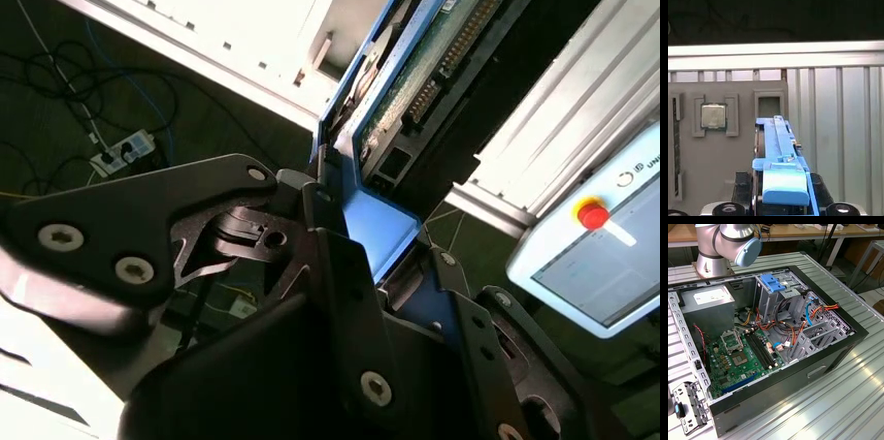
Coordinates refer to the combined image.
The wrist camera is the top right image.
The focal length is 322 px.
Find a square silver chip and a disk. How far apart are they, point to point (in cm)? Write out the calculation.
Square silver chip: at (714, 117), depth ≈ 44.1 cm
Disk: at (779, 150), depth ≈ 16.6 cm
Offset across the image ≈ 8.0 cm
Depth offset = 44.1 - 16.6 = 27.5 cm
Distance = √(offset across the image² + depth offset²) = √(8.0² + 27.5²) = 28.6 cm
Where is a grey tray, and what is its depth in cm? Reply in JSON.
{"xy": [714, 181], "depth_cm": 45.4}
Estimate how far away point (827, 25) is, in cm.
129.5
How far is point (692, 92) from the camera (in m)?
0.449
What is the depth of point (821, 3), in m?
1.292
